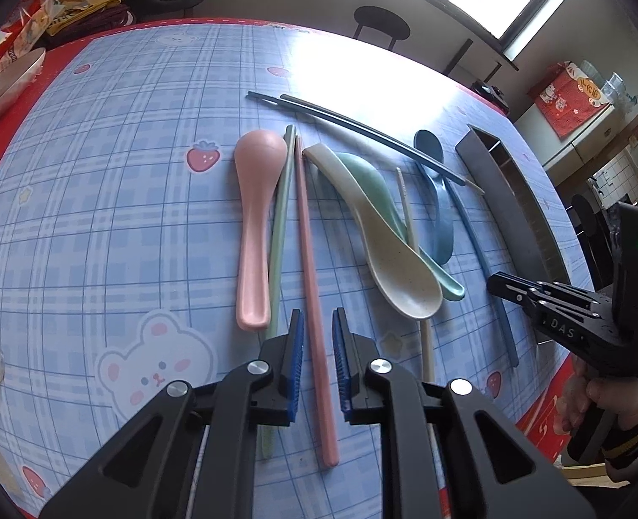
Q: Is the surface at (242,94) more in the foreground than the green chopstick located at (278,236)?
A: Nope.
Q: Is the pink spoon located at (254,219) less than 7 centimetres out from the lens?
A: Nope.
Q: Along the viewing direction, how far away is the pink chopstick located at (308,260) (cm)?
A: 15.2
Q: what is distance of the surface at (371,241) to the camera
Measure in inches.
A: 6.5
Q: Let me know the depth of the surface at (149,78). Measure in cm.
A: 17.5
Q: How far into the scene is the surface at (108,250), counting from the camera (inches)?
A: 4.6
